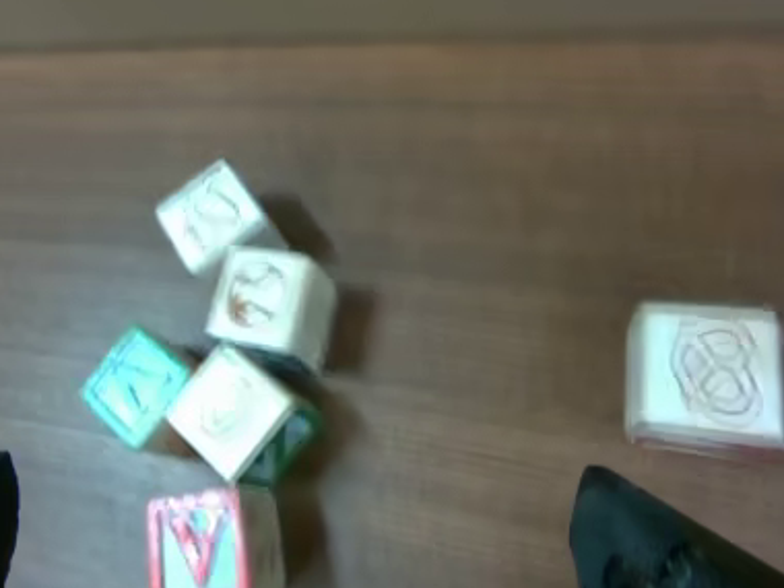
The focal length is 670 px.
Q: In this view, are the fingertips located to the left of the red yarn-ball drawing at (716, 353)?
A. Yes
B. No
A: A.
Q: Work out the camera-relative left/right, up/down and forward/back move that takes the teal-printed wooden letter cube at (133, 386) to the spot where the red yarn-ball drawing at (716, 353) is.
A. 154 mm to the left; 17 mm up; 45 mm back
B. 154 mm to the right; 17 mm up; 45 mm back
A: B.
